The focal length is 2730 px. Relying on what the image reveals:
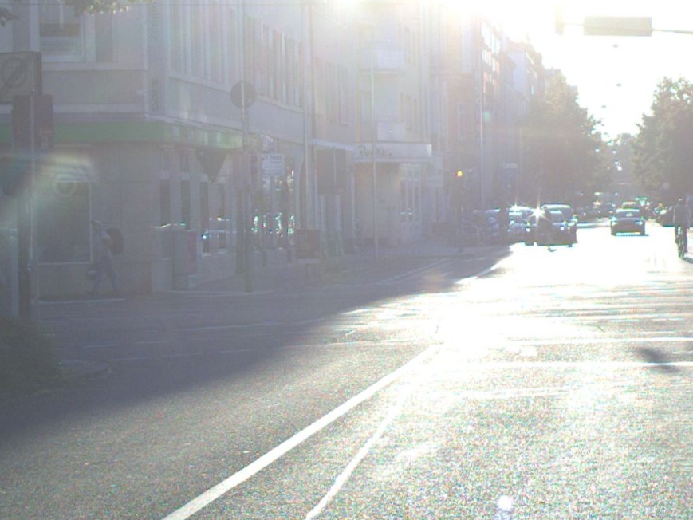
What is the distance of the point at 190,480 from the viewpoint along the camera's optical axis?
1621cm

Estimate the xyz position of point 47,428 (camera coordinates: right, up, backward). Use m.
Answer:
(-2.31, -1.29, -21.29)

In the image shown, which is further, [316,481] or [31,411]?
[31,411]

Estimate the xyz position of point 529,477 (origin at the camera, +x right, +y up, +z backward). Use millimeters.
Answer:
(1058, -1251, -15819)

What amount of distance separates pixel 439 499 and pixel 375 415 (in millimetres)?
6264

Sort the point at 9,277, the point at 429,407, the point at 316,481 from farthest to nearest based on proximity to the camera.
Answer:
the point at 9,277
the point at 429,407
the point at 316,481

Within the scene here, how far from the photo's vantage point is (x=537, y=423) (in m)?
19.8

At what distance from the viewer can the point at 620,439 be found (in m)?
18.5

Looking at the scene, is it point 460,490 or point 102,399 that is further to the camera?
point 102,399

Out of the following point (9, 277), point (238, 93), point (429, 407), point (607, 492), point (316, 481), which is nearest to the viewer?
point (607, 492)

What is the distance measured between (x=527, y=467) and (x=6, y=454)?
430 cm

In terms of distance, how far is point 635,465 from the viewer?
16639mm

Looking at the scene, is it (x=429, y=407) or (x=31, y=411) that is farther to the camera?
(x=31, y=411)

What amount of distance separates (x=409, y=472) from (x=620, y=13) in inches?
1883

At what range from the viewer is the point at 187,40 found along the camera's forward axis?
58992 mm

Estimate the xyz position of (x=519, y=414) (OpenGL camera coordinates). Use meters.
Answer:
(1.30, -1.16, -20.60)

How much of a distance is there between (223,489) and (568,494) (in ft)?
6.66

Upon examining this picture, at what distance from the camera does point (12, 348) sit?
26290mm

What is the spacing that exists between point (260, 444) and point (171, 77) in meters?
41.3

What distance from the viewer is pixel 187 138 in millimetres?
60813

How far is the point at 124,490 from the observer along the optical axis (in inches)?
620

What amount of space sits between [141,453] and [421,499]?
4.06 meters

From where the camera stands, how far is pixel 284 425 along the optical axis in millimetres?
20364
